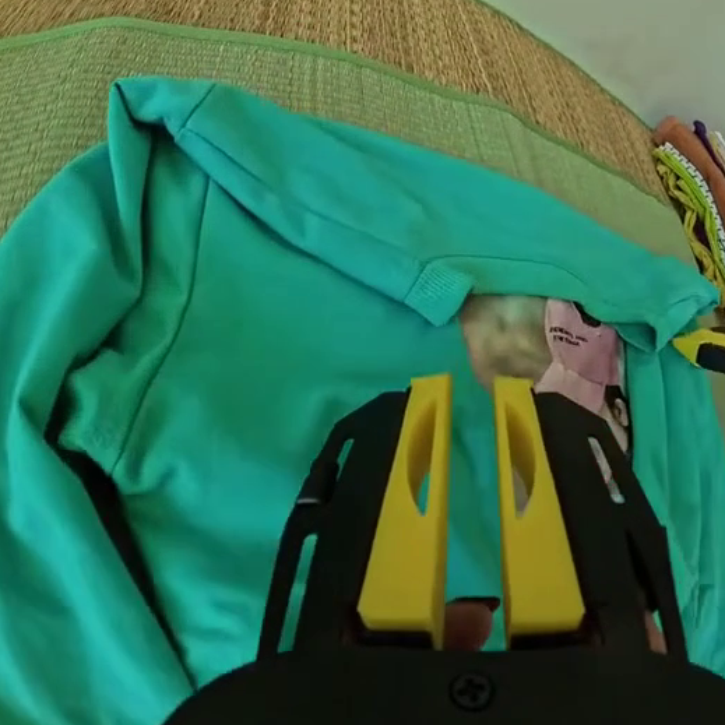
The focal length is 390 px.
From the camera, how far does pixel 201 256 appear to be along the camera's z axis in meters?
0.18

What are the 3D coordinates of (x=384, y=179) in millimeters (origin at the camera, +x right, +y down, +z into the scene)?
(10, -118, 243)

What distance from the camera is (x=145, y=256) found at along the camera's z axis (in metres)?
0.17

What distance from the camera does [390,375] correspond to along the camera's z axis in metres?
0.21

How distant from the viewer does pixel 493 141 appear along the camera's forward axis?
0.32m

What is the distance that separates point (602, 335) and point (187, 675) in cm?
37.4

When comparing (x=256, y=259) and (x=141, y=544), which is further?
(x=256, y=259)

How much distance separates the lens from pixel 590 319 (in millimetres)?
302

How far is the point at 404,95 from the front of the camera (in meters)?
0.29

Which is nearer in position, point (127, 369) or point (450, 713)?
point (450, 713)

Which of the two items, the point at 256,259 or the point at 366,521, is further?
the point at 256,259

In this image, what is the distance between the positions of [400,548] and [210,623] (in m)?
0.12

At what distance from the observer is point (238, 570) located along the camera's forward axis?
0.468 feet

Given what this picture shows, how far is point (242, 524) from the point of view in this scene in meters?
0.15

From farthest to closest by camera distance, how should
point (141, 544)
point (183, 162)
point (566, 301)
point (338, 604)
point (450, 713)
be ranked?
point (566, 301) → point (183, 162) → point (141, 544) → point (338, 604) → point (450, 713)

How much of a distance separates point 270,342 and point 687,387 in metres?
0.45

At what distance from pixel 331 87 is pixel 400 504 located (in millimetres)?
297

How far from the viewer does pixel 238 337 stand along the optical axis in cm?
17.9

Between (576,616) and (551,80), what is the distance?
0.63m

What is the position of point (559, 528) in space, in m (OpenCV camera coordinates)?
(0.038, 0.033, 0.066)

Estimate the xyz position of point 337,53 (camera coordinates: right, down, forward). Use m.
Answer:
(-0.037, -0.250, 0.272)

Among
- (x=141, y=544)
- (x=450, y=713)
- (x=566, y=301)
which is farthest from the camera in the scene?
(x=566, y=301)

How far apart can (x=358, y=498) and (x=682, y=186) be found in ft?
2.72
